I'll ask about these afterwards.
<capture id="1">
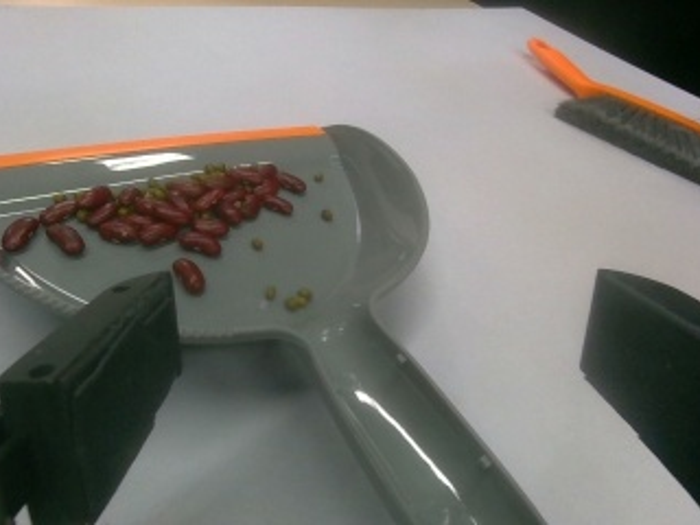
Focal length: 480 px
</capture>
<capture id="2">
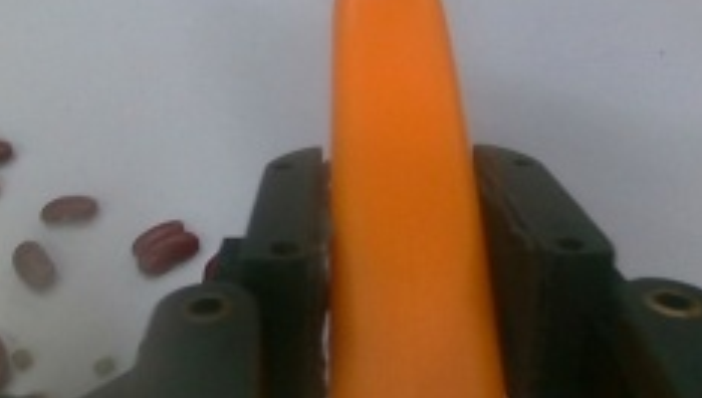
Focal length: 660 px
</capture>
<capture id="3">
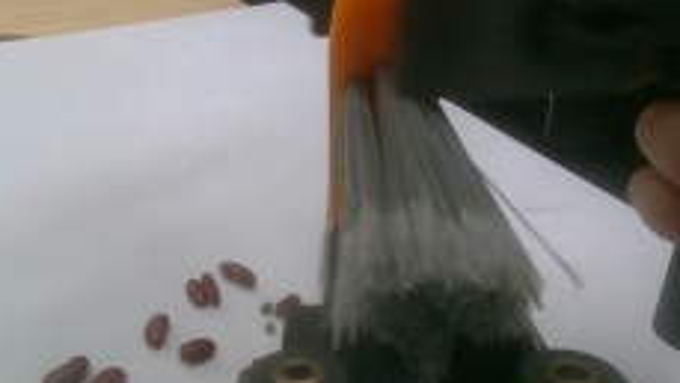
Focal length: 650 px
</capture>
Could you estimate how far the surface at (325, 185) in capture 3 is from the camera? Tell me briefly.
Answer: 375 mm, roughly.
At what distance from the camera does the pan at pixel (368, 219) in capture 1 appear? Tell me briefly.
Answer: Roughly 228 mm.
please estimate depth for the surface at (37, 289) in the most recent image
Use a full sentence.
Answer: The surface at (37, 289) in the most recent image sits about 249 mm away.
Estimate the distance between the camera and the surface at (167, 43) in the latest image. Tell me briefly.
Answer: Its depth is about 455 mm.
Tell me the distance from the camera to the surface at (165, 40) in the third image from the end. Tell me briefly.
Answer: About 325 mm from the camera.
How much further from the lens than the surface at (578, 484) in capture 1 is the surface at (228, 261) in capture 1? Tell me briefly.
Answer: 31 mm farther.
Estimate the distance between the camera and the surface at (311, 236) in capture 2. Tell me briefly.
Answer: Close to 79 mm.
